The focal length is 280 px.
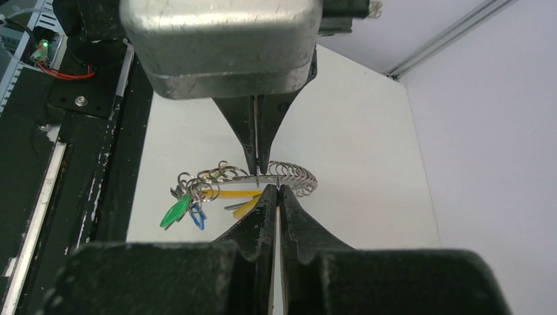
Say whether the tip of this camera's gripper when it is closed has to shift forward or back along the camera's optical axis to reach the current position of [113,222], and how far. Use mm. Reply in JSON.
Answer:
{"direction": "forward", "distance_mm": 212}

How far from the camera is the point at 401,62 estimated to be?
88.8 cm

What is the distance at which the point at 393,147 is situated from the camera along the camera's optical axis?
0.742 metres

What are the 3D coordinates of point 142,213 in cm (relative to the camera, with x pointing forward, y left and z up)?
(38.1, 18.8, -7.6)

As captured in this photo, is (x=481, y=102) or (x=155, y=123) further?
(x=481, y=102)

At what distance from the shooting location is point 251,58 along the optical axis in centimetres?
6.4

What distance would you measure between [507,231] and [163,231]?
67.2 cm

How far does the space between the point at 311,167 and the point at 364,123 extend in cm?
23.0

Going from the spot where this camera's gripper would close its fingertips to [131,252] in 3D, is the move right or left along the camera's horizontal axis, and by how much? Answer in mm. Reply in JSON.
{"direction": "left", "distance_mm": 16}

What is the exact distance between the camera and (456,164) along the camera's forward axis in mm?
709

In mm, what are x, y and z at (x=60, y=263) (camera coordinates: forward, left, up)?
(316, 249, -120)

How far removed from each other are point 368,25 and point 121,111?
64.7 cm

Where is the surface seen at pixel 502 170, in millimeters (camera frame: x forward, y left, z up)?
(619, -490, -29)

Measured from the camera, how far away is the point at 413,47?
83.6 cm

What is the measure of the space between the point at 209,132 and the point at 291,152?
6.48 inches

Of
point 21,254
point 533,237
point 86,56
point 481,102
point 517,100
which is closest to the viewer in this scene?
point 21,254

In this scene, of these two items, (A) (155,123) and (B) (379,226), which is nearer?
(A) (155,123)

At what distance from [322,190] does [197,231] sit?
25.8 centimetres

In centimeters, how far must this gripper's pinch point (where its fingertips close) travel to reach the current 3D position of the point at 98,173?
32.2

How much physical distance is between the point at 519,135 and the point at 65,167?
826 millimetres

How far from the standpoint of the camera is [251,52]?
0.062 m

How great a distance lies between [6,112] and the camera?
335 mm

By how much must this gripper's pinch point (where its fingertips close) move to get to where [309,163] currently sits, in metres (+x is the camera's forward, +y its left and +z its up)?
(0.420, -0.059, 0.006)

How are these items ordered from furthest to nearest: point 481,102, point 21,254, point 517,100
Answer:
1. point 481,102
2. point 517,100
3. point 21,254

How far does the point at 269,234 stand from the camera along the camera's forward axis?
8.4cm

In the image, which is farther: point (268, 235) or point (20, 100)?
point (20, 100)

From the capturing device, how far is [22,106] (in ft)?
1.132
